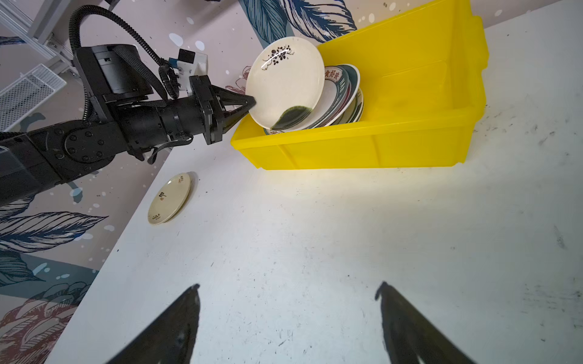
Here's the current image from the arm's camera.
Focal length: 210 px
Tell me the gap between the fingertips and the yellow bin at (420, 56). In cm, please. A rough figure will do.
Answer:
roughly 45 centimeters
